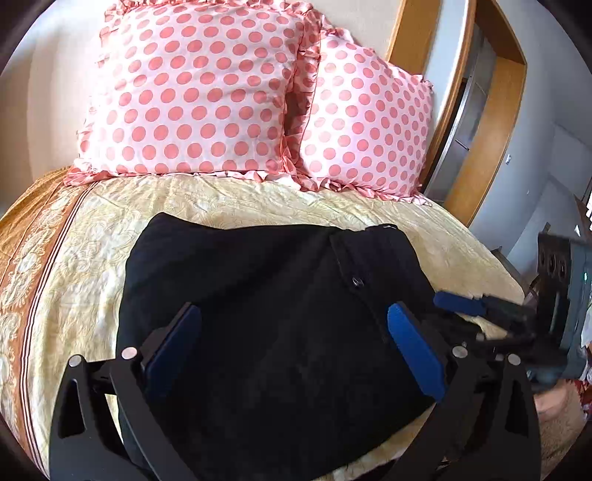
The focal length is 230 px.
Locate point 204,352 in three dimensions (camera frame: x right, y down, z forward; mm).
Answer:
(-70, 85, 150)

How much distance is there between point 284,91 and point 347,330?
1.515 feet

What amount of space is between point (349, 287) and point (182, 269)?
15.7 centimetres

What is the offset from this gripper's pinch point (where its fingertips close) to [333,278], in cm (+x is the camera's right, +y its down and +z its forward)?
(3.8, 0.2, 9.4)

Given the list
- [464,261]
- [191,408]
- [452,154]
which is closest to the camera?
[191,408]

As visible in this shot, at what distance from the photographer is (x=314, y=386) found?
0.152 metres

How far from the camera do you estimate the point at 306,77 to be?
0.435 metres

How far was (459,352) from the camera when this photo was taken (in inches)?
2.39

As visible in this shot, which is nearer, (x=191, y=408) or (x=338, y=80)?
(x=191, y=408)

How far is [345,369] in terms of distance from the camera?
167 mm

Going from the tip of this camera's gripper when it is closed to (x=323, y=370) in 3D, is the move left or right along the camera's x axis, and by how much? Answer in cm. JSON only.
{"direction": "right", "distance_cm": 2.3}

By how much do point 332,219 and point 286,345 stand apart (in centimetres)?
25.7

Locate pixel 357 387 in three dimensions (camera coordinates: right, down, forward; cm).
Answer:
(5.1, 12.1, 15.5)

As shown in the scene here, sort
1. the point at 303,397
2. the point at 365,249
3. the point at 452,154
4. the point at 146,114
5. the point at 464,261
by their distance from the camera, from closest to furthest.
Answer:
the point at 303,397 → the point at 365,249 → the point at 146,114 → the point at 464,261 → the point at 452,154

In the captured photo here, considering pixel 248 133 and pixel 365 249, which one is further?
pixel 248 133

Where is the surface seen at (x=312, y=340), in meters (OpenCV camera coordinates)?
(0.014, 0.085, 0.183)

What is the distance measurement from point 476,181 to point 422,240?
1494 mm

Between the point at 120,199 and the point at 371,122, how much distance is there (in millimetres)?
526

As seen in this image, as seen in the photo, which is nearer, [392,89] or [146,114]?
[146,114]

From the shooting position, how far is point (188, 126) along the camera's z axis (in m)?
0.345

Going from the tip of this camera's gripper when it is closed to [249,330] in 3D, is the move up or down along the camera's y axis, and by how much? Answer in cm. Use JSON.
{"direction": "down", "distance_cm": 3.8}

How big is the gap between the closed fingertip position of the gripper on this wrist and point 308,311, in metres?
0.076

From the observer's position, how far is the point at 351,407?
5.52 inches

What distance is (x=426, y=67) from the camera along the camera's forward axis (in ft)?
1.728

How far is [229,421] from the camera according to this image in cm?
11.5

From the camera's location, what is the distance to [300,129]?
0.498m

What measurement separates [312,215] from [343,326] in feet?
0.729
